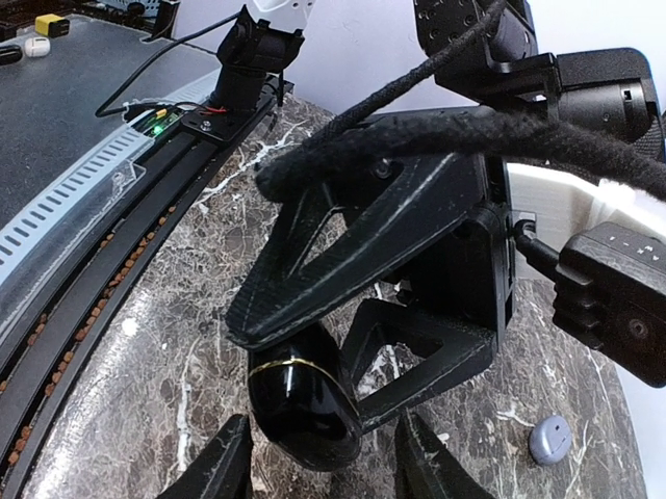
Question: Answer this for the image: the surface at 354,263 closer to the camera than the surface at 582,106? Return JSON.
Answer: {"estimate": true}

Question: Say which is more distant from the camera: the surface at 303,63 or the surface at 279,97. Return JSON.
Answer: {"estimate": "surface at 303,63"}

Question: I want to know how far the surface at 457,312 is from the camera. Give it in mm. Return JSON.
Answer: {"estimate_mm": 137}

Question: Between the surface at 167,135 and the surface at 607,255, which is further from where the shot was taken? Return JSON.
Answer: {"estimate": "surface at 167,135"}

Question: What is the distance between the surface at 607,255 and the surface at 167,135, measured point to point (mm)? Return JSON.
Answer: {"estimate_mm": 414}

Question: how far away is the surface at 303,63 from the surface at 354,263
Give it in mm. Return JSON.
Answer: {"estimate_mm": 627}

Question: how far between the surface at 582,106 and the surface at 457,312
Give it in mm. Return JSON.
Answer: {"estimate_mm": 116}

